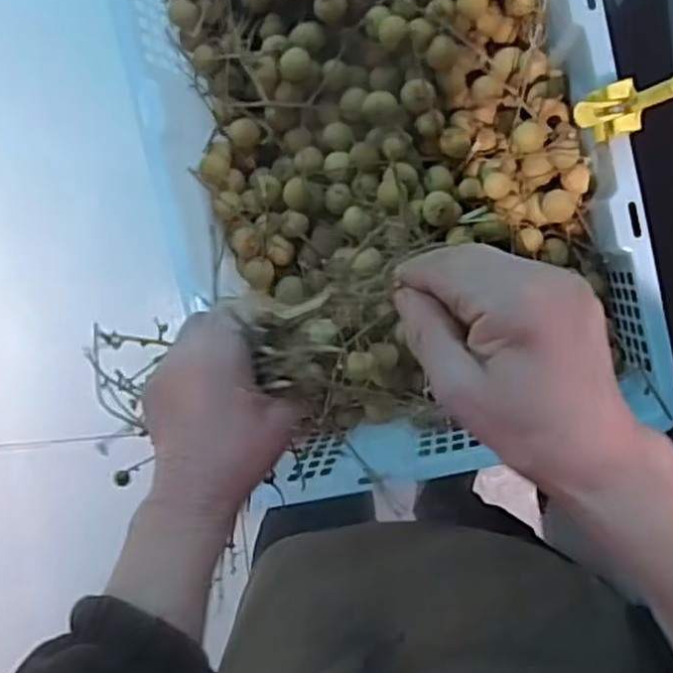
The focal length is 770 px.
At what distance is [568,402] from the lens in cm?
28.7

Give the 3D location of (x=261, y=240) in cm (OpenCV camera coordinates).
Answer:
(-6.3, -8.2, 65.9)

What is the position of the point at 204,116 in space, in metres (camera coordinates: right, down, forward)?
(-0.111, -0.188, 0.658)

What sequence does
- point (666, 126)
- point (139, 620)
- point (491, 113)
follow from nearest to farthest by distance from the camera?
point (139, 620)
point (666, 126)
point (491, 113)

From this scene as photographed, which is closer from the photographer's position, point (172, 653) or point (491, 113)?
point (172, 653)

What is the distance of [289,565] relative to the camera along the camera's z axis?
2.304ft

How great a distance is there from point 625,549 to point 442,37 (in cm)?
44.5

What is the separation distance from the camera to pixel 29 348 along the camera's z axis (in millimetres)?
1372

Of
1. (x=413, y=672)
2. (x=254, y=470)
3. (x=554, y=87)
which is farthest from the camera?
(x=554, y=87)

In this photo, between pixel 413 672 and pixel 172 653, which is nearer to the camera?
pixel 172 653

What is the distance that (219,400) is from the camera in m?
0.406

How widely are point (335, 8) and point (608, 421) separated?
45.4 centimetres

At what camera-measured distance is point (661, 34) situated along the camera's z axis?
541 millimetres

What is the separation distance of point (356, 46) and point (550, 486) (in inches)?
18.50

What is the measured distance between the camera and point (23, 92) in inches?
49.96

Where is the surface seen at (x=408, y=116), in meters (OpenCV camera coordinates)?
(0.061, -0.183, 0.631)

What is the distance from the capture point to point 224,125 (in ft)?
2.169

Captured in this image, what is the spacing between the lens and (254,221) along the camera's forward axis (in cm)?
66.9

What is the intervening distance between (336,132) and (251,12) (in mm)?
124

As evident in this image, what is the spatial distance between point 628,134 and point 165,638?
43.9 centimetres

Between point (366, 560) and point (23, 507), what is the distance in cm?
94.4

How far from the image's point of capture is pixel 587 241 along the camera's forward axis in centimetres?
63.0

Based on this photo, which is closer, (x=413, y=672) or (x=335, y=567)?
(x=413, y=672)
